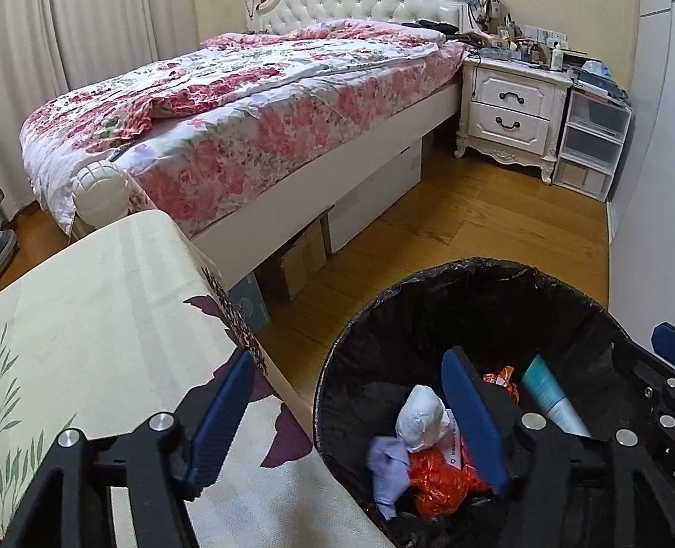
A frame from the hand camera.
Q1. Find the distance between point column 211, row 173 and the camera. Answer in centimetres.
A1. I'd say 58.5 cm.

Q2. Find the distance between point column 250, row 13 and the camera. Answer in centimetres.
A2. I'd say 215.8 cm.

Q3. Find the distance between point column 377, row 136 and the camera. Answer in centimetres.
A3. I'd say 101.3 cm.

